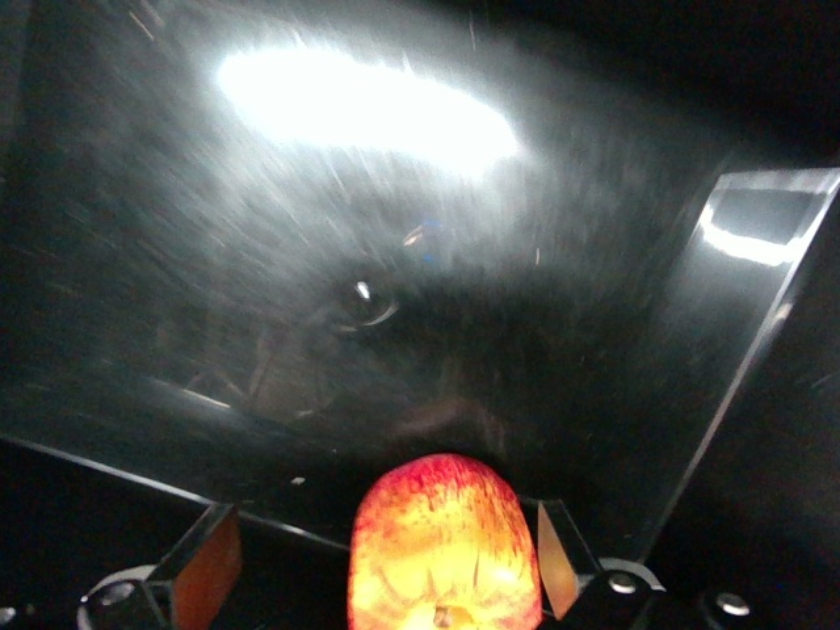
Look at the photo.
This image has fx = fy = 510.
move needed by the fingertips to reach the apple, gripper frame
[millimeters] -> right 16, down 7, back 10
